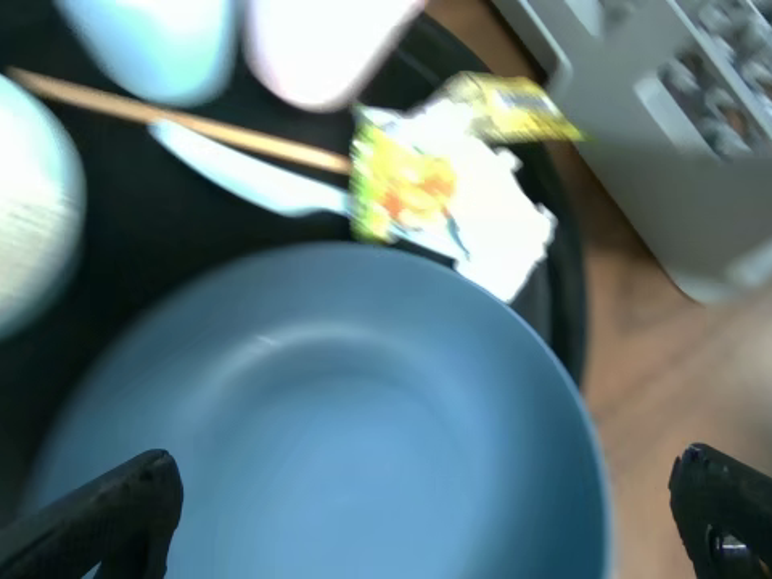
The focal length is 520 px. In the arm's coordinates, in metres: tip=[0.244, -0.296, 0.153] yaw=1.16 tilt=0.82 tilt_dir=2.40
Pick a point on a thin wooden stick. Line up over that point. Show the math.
Thin wooden stick: pixel (55, 89)
Where the gripper would land: (314, 462)
Offset right in the image: about -0.131 m
Offset up in the image: about 0.163 m
Image right, in the arm's axes = (cos(yaw), sin(yaw)) = (cos(1.16), sin(1.16)) = (0.399, 0.917)
Image up, in the arm's axes = (-sin(yaw), cos(yaw)) = (-0.917, 0.399)
Move = offset right * image right + offset up * image up = -0.131 * (0.399, 0.917) + 0.163 * (-0.917, 0.399) = (-0.202, -0.055) m
Goal = tip + move = (0.244, -0.296) + (-0.202, -0.055) = (0.042, -0.351) m
Length of the move = sqrt((-0.202)^2 + (-0.055)^2) = 0.209 m
Lined up to begin with (within 0.02 m)? 0.209 >= 0.02, so no
